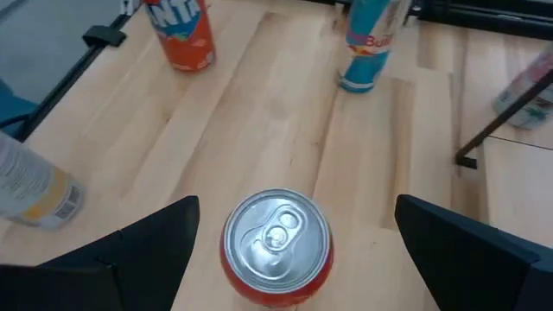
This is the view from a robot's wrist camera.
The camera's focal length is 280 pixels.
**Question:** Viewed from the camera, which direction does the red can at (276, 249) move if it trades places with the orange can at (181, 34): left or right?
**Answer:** Left

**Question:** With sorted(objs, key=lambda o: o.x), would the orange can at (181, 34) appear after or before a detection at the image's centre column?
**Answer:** Before

